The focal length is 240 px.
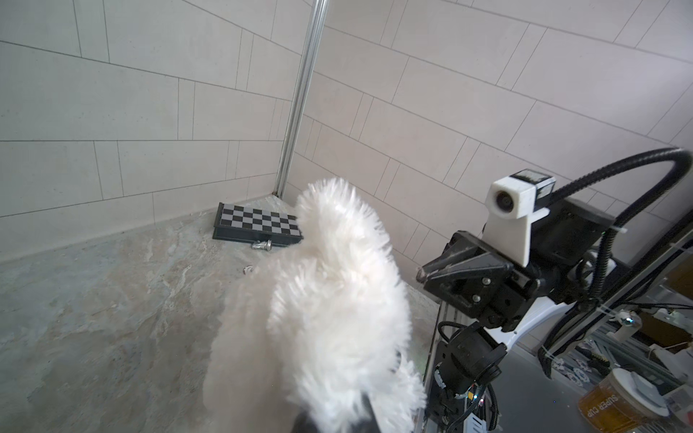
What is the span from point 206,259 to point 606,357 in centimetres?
125.8

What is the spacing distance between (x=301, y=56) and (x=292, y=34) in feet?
0.235

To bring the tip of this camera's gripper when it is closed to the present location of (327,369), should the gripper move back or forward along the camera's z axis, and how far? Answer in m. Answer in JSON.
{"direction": "back", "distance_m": 0.028}

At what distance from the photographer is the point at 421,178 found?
75.0 centimetres

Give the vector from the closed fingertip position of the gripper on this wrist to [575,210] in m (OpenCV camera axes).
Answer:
(0.247, -0.071, 0.152)

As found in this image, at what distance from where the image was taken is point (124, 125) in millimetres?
496

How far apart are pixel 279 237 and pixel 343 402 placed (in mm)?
660

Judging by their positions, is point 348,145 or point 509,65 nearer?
point 509,65

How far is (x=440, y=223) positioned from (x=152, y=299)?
75.6 cm

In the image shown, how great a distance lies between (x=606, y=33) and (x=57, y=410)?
110.3 cm

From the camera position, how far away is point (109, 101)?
1.513ft

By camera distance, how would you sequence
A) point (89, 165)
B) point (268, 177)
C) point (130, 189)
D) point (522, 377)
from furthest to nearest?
1. point (268, 177)
2. point (522, 377)
3. point (130, 189)
4. point (89, 165)

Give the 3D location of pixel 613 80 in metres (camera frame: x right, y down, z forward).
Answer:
(0.589, -0.296, 0.511)

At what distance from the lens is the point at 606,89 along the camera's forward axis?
0.519m

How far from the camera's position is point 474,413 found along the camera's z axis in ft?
1.613

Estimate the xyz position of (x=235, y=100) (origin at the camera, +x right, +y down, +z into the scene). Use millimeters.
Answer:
(-276, -338, 674)

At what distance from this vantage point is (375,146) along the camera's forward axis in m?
0.790

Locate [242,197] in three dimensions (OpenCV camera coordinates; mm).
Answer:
(-333, -112, 872)

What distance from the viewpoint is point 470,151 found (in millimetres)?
670

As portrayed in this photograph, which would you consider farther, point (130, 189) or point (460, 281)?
point (130, 189)

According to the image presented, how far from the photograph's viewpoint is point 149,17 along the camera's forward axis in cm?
45.1

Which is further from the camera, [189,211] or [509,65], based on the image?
[189,211]

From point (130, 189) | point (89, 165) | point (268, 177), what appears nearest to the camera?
point (89, 165)

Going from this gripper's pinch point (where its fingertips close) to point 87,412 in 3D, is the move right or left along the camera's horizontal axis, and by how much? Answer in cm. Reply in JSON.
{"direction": "left", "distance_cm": 32.0}

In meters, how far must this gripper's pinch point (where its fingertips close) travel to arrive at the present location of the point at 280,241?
0.639

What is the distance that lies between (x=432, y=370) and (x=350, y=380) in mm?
564

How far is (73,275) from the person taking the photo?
45.0 cm
